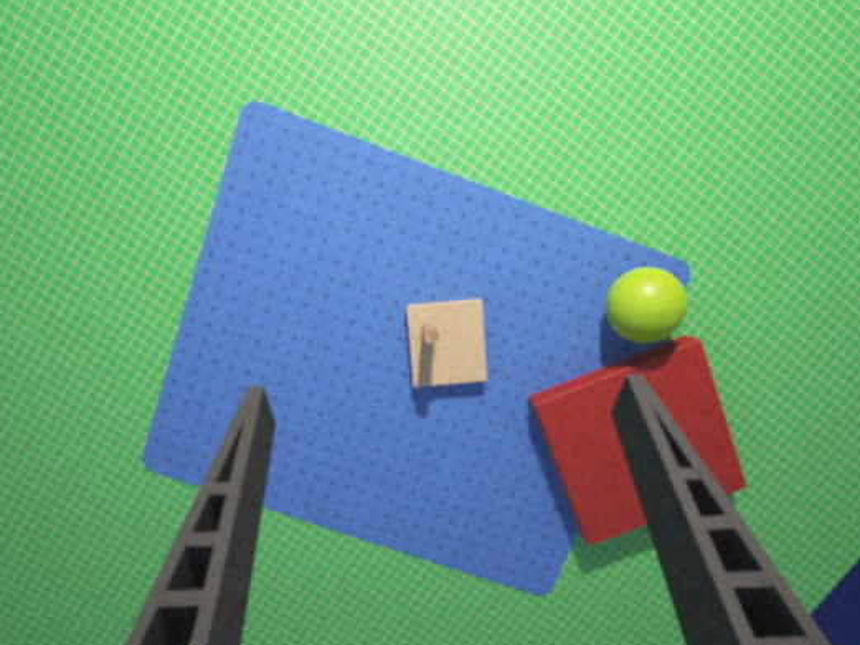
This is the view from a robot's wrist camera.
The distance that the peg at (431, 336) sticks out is 1.5 inches.
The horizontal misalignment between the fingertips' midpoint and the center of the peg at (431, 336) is 0.7 inches.
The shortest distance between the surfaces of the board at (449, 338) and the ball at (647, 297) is 3.5 inches.
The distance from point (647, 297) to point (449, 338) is 5.5 inches.
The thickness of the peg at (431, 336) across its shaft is 0.4 inches.
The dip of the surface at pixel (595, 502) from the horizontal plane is 0 deg.
